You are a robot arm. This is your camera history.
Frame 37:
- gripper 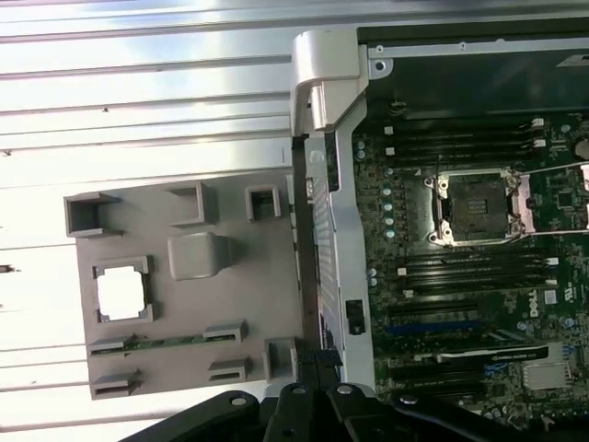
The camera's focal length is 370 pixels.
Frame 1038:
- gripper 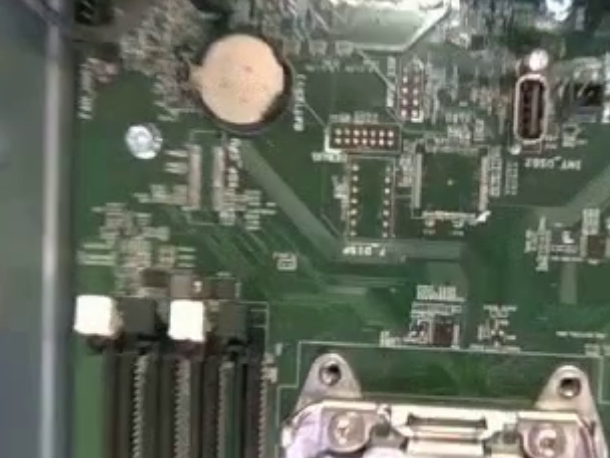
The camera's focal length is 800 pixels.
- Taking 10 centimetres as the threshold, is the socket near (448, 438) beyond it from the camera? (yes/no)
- yes
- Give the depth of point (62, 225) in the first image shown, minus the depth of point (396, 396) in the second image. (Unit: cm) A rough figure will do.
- 19 centimetres
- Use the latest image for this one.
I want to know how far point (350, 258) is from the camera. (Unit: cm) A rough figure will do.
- 19 centimetres
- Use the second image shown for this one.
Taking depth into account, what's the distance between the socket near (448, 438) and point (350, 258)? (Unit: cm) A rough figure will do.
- 5 centimetres
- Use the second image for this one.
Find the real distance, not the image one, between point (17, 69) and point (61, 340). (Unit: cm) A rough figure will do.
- 6 centimetres
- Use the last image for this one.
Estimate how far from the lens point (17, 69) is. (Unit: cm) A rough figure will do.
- 18 centimetres
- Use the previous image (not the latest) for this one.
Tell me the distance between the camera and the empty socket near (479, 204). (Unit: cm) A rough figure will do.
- 36 centimetres
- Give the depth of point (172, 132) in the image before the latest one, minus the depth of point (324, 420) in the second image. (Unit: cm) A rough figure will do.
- 19 centimetres
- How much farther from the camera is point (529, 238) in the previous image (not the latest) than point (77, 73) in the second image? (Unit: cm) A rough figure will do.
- 16 centimetres
